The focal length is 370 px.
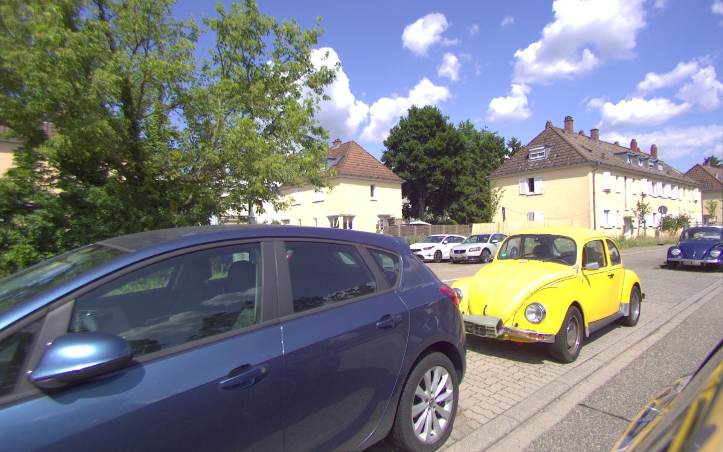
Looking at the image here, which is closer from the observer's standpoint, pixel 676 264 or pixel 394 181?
pixel 676 264

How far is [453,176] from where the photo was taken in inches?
1540

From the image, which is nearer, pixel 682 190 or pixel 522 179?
pixel 522 179

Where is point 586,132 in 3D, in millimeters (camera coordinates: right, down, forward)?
(23660, -8913, 38556)

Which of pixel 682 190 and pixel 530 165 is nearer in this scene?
pixel 530 165

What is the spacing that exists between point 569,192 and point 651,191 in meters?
11.7

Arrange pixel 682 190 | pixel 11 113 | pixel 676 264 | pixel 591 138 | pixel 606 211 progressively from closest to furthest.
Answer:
pixel 11 113 < pixel 676 264 < pixel 606 211 < pixel 591 138 < pixel 682 190

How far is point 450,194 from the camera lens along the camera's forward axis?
42805 mm

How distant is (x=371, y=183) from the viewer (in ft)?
115

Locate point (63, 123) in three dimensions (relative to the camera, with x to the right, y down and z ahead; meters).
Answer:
(-5.17, -1.66, 6.58)

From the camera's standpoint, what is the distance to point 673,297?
25.9 ft

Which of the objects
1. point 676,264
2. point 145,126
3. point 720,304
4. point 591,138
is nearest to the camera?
point 720,304

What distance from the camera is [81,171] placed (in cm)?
1021

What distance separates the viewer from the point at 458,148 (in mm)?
41289

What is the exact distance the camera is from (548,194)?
1233 inches

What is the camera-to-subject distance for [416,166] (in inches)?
1449

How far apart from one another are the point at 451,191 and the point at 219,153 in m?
32.9

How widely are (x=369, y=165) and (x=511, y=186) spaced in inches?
520

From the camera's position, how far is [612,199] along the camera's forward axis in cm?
3024

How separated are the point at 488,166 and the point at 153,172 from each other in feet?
161

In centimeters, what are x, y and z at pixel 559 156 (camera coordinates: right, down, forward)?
(1678, -519, 3094)

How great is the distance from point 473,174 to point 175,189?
156ft

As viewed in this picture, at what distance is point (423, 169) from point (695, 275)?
2725 cm
